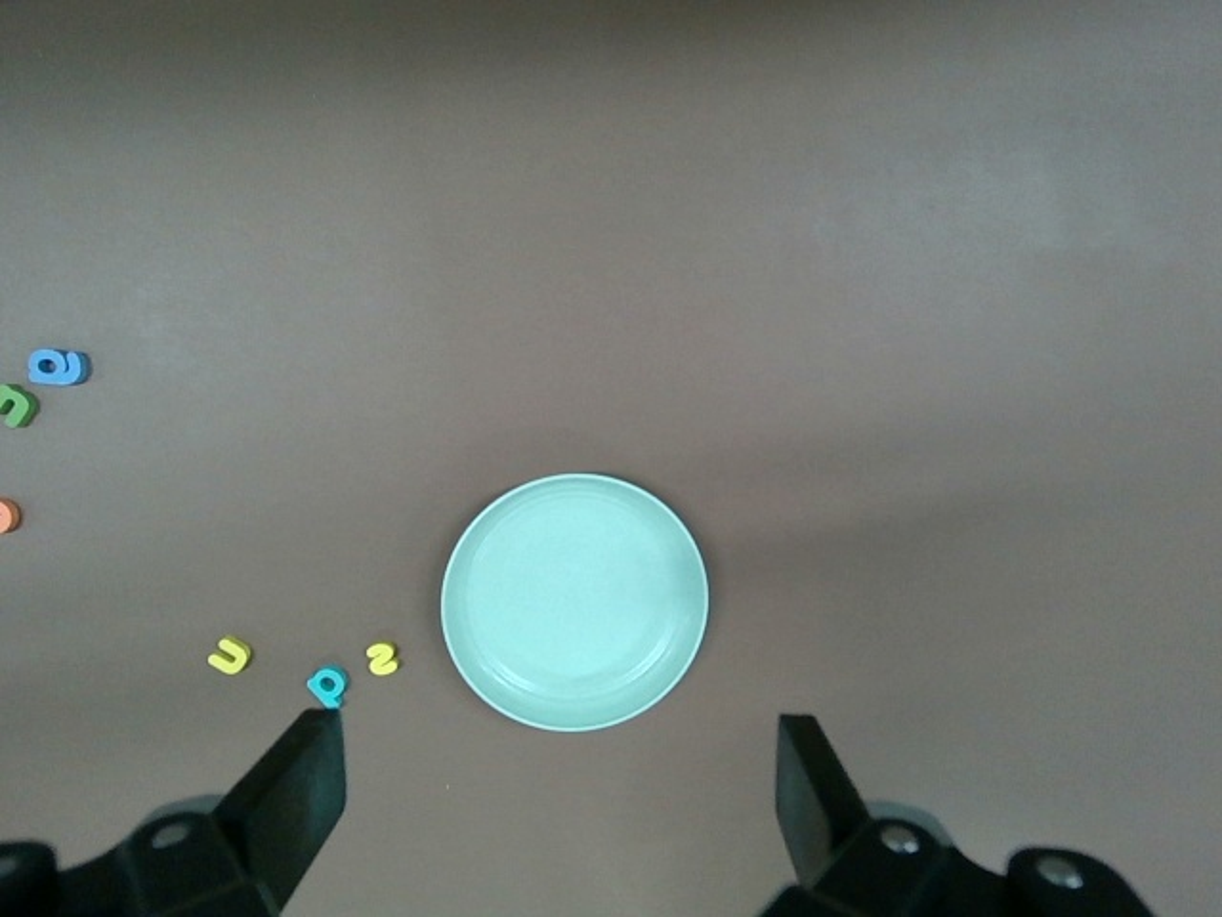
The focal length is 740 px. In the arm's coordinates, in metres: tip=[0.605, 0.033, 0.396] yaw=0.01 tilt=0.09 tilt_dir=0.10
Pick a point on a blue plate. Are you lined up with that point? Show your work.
Blue plate: pixel (575, 593)
Where the gripper would land: (550, 487)
Offset right in the picture ~ 0.017 m
Offset up in the picture ~ -0.084 m
Picture right, in the arm's axes = (cos(yaw), sin(yaw)) = (cos(0.01), sin(0.01)) = (1.000, 0.010)
Picture up, in the arm's axes = (-sin(yaw), cos(yaw)) = (-0.010, 1.000)
Move = offset right * picture right + offset up * picture up = 0.017 * (1.000, 0.010) + (-0.084) * (-0.010, 1.000) = (0.018, -0.084) m
Goal = tip + move = (0.605, 0.033) + (0.018, -0.084) = (0.623, -0.051) m
Length of the move = sqrt(0.018**2 + (-0.084)**2) = 0.086 m
Lined up (within 0.02 m)? 0.086 >= 0.02, so no
